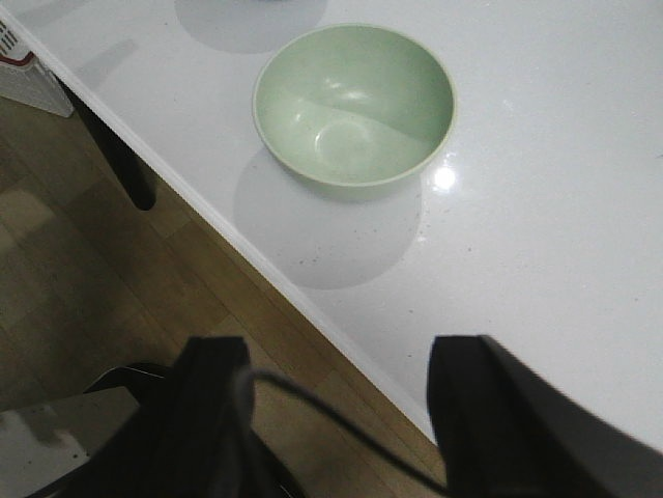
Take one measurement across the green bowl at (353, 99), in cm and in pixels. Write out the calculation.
True size ≈ 12.7 cm
Edge pixels: (254, 105), (453, 105)
Apparent size = 453 − 254 = 199 px
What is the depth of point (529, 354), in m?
0.319
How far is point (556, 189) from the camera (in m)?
0.368
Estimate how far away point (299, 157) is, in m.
0.365
